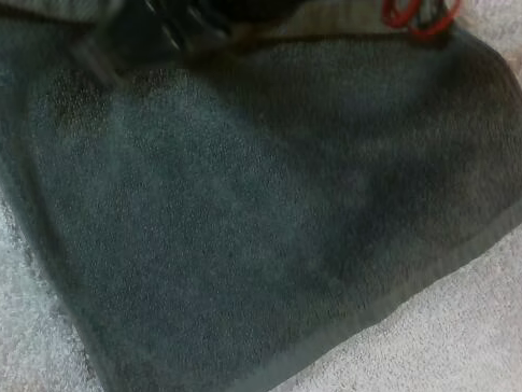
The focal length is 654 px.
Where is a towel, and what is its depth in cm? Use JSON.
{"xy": [255, 216], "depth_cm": 33.2}
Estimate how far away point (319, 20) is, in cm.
35.0
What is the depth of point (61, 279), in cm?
30.7
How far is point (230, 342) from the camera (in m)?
0.320
